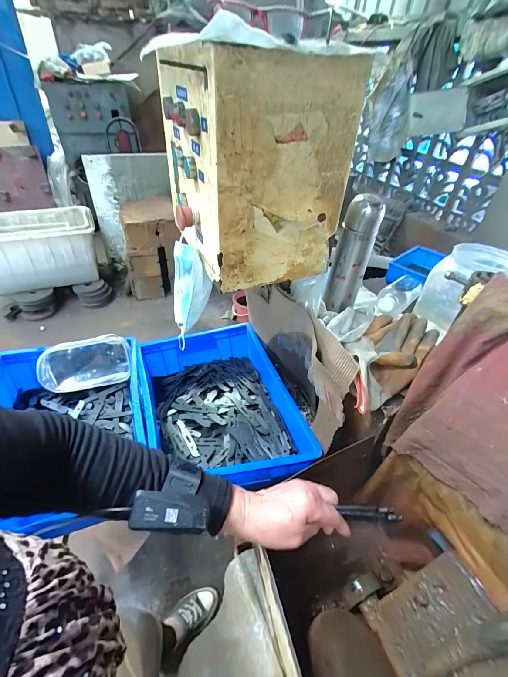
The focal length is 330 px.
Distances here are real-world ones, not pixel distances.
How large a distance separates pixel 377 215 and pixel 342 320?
18.9 cm

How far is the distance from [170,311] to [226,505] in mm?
1881

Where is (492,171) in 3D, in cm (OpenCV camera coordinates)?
(161.7, -113.5, 221.3)

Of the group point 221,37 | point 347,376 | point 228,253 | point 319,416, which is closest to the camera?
point 221,37

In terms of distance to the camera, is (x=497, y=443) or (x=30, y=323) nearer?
(x=497, y=443)

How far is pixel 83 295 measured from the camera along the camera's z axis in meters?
2.132

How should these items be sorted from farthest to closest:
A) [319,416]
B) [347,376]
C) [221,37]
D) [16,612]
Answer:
[319,416] → [347,376] → [221,37] → [16,612]

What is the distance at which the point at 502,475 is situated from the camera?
350mm

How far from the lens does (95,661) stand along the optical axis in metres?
0.184

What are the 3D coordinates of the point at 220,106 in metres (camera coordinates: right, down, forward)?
(-0.037, -0.254, 0.357)

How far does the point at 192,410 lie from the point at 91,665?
22.59 inches

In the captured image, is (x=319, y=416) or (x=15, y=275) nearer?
(x=319, y=416)

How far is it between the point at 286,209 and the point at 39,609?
0.462 meters

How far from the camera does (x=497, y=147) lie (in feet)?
7.095

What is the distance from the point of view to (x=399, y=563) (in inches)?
21.07

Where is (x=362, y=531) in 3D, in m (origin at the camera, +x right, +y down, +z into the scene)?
(0.199, 0.355, 0.599)

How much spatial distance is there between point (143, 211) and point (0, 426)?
1.987 m

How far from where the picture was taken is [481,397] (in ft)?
1.250

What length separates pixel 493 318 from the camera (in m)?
0.409

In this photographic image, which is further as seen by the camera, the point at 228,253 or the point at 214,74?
the point at 228,253

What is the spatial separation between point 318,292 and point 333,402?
0.198 meters

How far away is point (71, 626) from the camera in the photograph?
7.28 inches

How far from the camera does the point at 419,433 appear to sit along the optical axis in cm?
42.6
